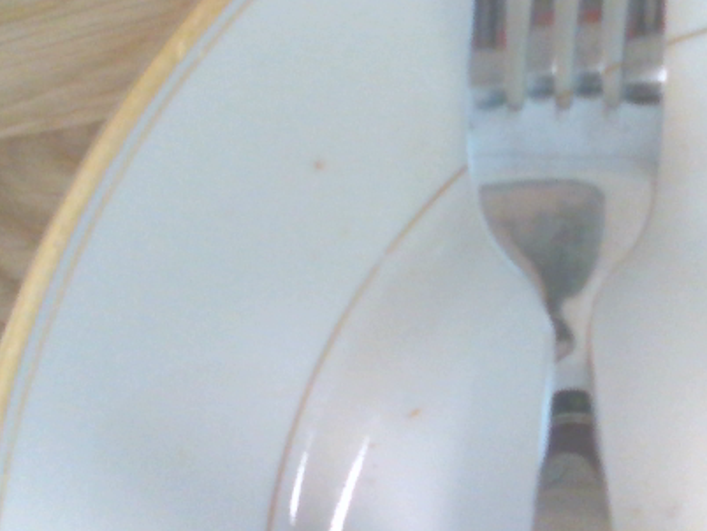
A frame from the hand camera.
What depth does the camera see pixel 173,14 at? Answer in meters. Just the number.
0.173

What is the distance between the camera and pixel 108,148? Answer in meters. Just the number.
0.151

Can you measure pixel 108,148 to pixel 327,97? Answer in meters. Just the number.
0.032

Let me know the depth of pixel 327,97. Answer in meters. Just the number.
0.147

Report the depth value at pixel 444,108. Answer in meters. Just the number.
0.147

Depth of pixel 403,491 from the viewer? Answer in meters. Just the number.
0.155

